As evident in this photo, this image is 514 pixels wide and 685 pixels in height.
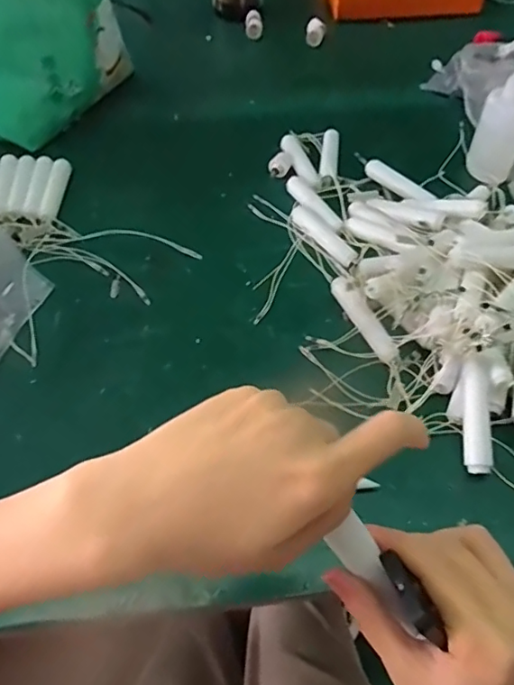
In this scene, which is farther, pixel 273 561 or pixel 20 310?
pixel 20 310

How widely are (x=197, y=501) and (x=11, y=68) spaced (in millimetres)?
588

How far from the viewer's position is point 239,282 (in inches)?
20.74

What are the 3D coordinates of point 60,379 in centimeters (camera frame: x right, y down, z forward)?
(-16.8, 3.2, 47.0)

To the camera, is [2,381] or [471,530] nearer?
[471,530]

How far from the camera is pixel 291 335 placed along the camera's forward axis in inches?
19.11

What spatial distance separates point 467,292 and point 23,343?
386mm

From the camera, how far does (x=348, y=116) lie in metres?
0.671

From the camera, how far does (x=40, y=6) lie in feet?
1.873

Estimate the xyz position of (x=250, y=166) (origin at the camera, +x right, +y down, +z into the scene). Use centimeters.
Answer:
(-0.7, -20.0, 62.9)

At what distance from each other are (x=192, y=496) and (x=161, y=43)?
0.894m

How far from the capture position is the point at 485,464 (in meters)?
0.386

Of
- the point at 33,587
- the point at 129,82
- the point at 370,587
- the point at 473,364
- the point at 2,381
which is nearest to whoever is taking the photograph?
the point at 33,587

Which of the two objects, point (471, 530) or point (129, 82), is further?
point (129, 82)

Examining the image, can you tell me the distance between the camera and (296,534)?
212mm

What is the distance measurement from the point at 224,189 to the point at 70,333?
0.239 meters

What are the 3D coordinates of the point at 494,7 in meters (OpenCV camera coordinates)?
(0.365, -0.513, 0.850)

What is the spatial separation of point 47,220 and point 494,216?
45.4 cm

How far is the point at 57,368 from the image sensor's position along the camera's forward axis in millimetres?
477

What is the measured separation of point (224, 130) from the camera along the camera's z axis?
687 millimetres

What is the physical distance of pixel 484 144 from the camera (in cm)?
57.5

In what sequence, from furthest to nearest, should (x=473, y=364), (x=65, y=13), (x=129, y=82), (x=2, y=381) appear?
(x=129, y=82), (x=65, y=13), (x=2, y=381), (x=473, y=364)

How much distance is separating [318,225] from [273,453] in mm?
390
